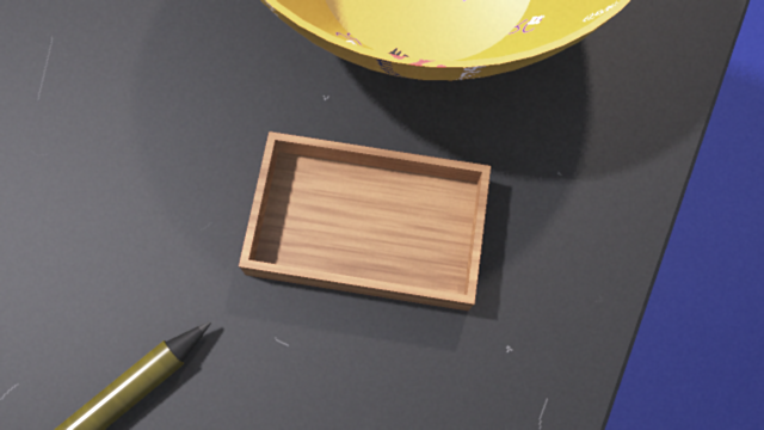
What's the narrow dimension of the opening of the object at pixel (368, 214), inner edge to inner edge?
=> 2 inches
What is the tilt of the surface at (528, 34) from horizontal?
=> 53°
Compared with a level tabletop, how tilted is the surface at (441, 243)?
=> 0°
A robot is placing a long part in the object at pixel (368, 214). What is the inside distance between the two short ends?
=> 3 inches
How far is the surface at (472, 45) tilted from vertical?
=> 90°
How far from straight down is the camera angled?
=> 18°
